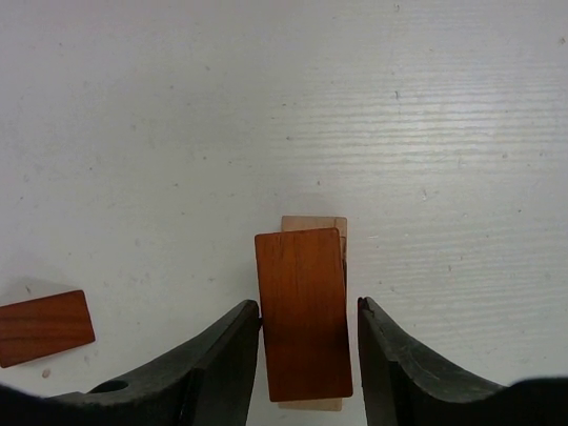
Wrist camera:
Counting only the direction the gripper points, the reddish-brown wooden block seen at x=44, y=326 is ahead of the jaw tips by 26 mm.
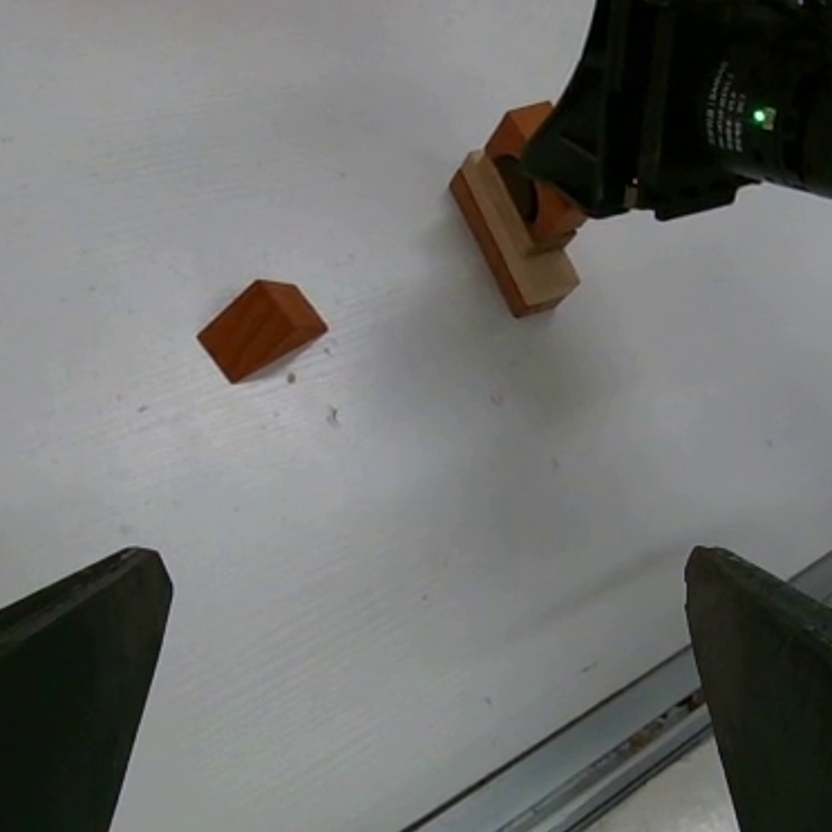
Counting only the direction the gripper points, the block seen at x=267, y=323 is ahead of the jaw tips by 221 mm.
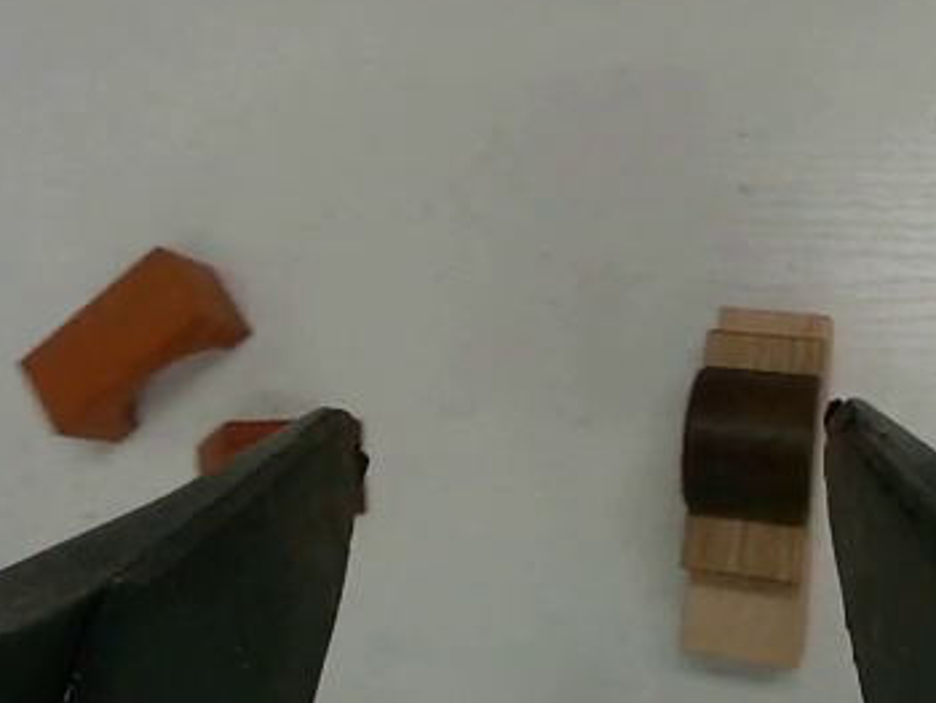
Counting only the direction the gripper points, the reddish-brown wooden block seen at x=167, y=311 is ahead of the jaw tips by 119 mm.
